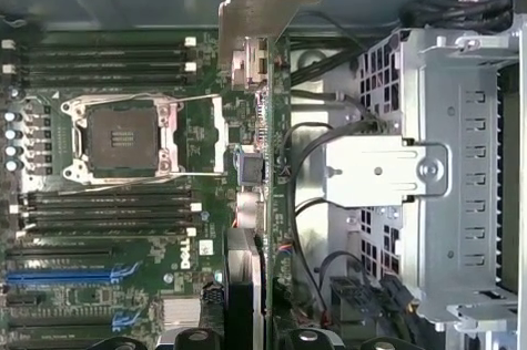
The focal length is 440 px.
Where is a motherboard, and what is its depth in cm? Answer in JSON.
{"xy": [89, 163], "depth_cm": 36.8}
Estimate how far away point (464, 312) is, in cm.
25.6
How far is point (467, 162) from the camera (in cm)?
30.1
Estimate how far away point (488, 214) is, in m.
0.303
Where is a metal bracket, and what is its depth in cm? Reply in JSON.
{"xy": [379, 171], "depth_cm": 29.8}
